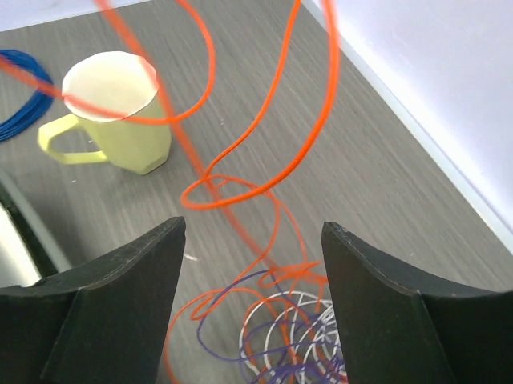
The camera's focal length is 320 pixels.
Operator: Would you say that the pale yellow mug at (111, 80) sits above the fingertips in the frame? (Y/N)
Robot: Y
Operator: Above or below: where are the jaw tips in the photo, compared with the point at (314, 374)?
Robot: above
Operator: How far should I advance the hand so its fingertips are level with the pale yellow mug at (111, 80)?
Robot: 0.202 m
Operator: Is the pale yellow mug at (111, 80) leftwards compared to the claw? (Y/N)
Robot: Y
